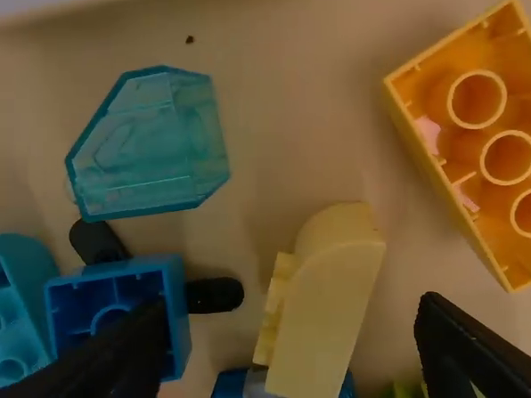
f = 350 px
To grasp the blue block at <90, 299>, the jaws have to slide left.
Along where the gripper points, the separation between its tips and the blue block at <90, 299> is 1 cm.
